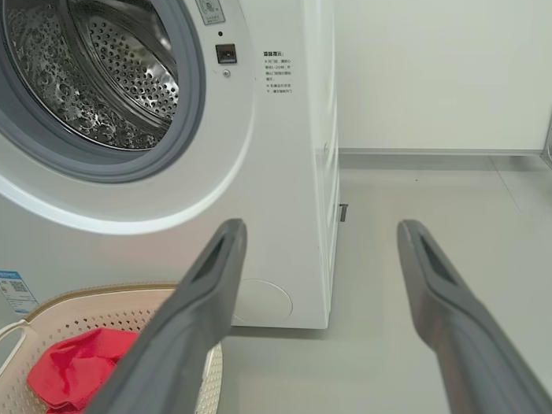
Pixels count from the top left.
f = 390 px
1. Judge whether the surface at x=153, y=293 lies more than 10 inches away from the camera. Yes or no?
yes
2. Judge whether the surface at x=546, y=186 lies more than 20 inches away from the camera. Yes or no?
yes
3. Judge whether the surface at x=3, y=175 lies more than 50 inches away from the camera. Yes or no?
no
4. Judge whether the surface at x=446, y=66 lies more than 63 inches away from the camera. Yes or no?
no
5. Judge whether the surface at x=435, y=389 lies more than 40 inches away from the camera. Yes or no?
no
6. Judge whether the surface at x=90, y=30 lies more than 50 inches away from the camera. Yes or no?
no
